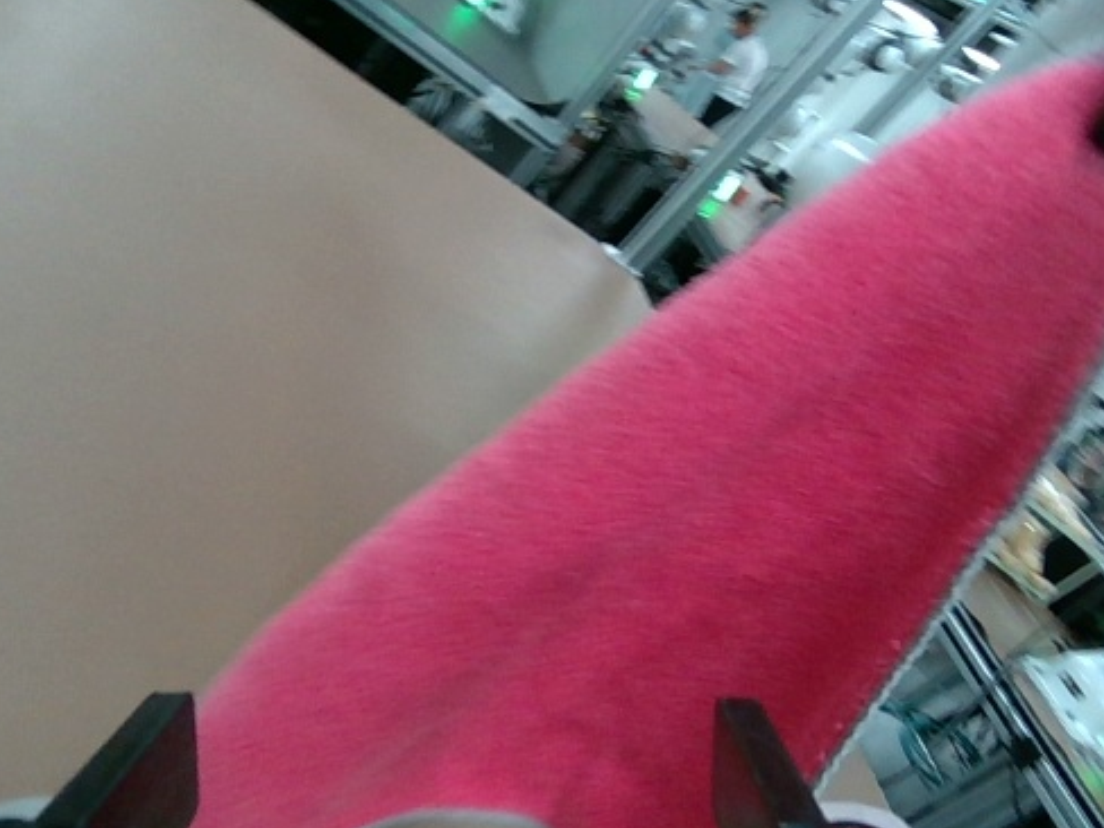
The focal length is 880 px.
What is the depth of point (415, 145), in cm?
120.5
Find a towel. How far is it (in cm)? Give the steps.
Position in the image: (745, 507)
Edge pixels: (574, 371), (854, 728)
Apparent size = sqrt((854 - 574)^2 + (728 - 371)^2) = 454 px
Physical size: about 11.1 cm
Depth = focal length * physical size / apparent size = 880 * 11.1 / 454 = 21.5 cm
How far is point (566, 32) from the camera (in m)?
2.12
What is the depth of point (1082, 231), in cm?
19.3
